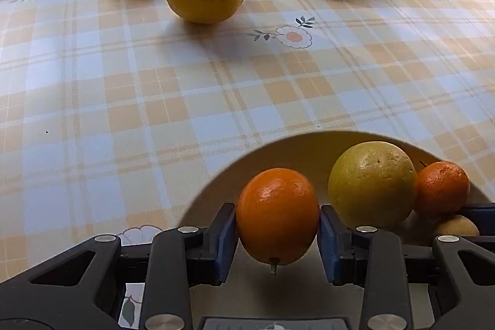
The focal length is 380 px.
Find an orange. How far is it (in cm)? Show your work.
Location: (278, 205)
Edges: (277, 168), (277, 264)
Size in the image = 264 − 168 = 96 px
Real size ≈ 3.3 cm
Depth = focal length × real size ÷ size in the image = 380 × 3.3 ÷ 96 = 13.1 cm
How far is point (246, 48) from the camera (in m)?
0.27
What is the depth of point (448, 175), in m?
0.16
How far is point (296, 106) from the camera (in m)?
0.24
